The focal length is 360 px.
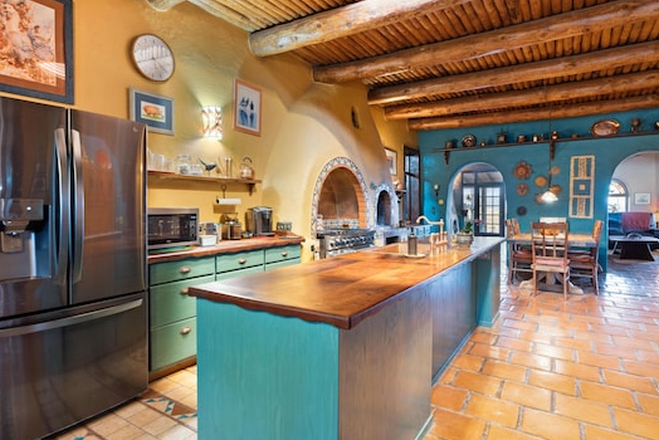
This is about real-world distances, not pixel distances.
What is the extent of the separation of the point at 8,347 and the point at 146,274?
0.80 metres

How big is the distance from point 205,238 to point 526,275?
5759 mm

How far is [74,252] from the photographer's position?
2145 millimetres

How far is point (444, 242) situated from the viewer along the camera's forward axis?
3251 mm

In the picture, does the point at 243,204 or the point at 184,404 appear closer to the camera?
the point at 184,404

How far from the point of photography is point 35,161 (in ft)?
6.60

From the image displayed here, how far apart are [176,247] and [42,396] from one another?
4.07ft

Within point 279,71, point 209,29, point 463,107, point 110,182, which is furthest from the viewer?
point 463,107

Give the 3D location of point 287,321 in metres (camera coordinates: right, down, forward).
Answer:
(-0.16, 0.39, 1.42)

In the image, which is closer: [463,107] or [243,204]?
[243,204]

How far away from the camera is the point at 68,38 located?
8.82 ft

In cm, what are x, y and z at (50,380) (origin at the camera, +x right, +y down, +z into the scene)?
(-158, 91, 211)

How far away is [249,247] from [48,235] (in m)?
1.59

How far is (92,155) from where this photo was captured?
2.23m

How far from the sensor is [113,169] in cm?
234

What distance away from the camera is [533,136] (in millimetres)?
7717

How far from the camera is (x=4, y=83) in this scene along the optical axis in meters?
2.41

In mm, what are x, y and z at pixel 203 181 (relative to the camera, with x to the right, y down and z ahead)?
(-1286, -395, 3701)

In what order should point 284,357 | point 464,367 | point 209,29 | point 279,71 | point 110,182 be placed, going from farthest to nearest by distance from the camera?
point 279,71
point 209,29
point 464,367
point 110,182
point 284,357

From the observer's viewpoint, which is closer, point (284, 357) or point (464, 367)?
point (284, 357)

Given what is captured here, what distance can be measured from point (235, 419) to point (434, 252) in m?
1.93

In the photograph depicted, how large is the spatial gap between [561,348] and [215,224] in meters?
3.41

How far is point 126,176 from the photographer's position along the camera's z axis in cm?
241
